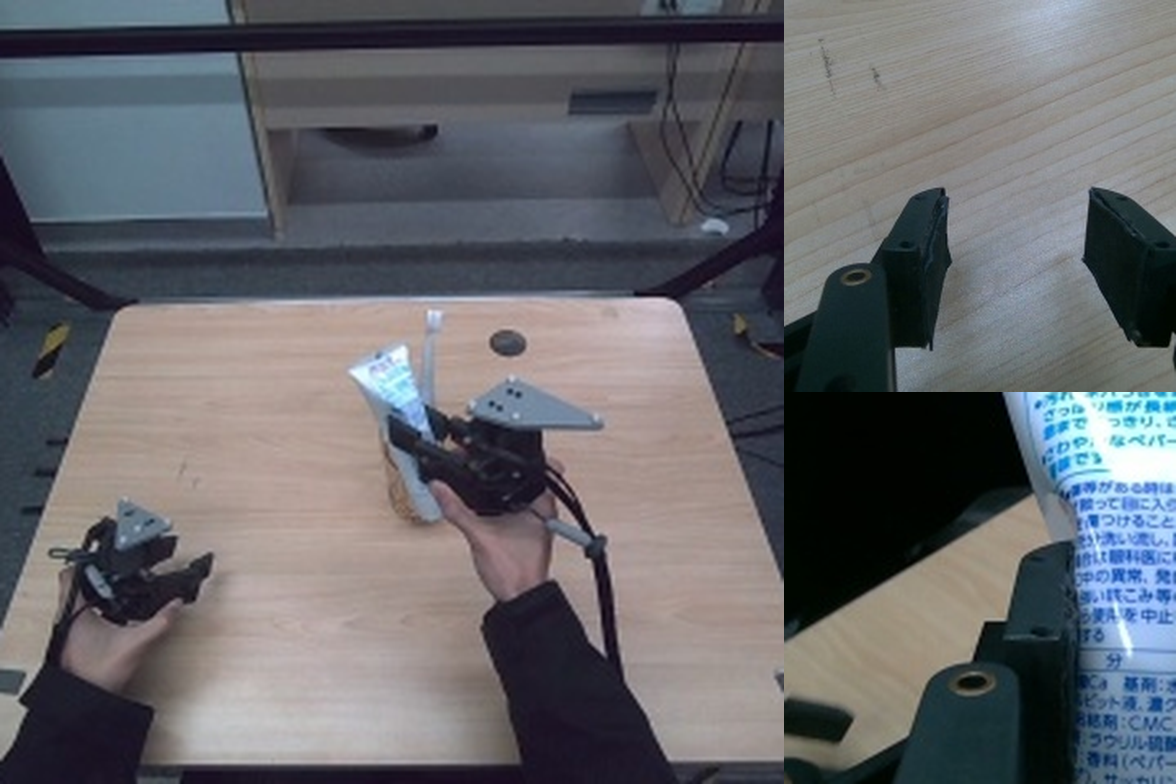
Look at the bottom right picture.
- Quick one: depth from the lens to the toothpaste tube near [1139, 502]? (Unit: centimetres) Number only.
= 8.7
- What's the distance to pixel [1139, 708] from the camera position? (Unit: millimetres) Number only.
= 82
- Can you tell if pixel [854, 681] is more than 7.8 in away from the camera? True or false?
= True
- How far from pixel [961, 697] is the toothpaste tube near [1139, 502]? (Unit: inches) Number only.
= 1.6
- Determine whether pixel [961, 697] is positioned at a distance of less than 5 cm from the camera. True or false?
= False
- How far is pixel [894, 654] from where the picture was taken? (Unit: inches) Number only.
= 18.2
